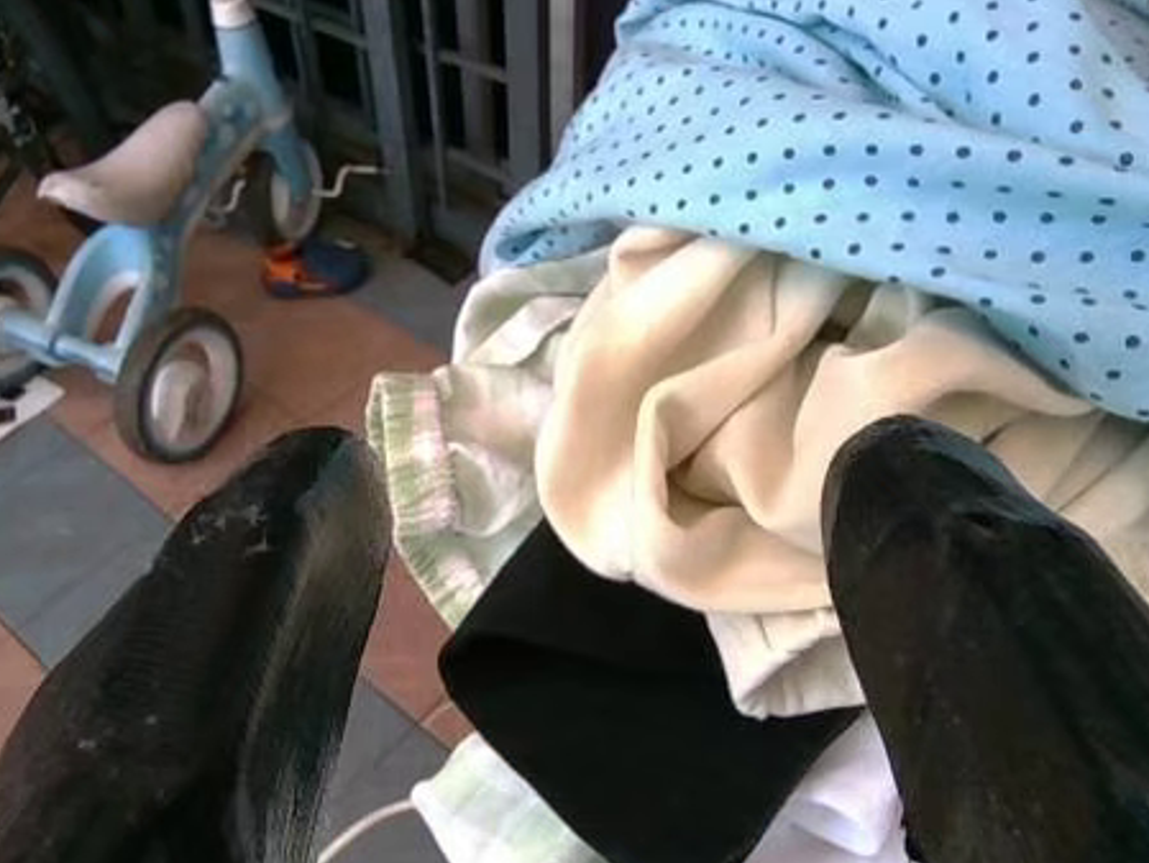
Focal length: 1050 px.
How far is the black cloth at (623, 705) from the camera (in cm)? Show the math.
True size ≈ 8.1 cm
Opposite edges: (481, 594), (772, 820)
Size in pixels = √((772 - 481)² + (820 - 594)²) = 368 px
Distance = focal length × true size / size in pixels = 1050 × 8.1 / 368 = 23.1 cm
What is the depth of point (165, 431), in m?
1.14
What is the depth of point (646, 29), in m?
0.28
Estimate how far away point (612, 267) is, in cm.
24.7
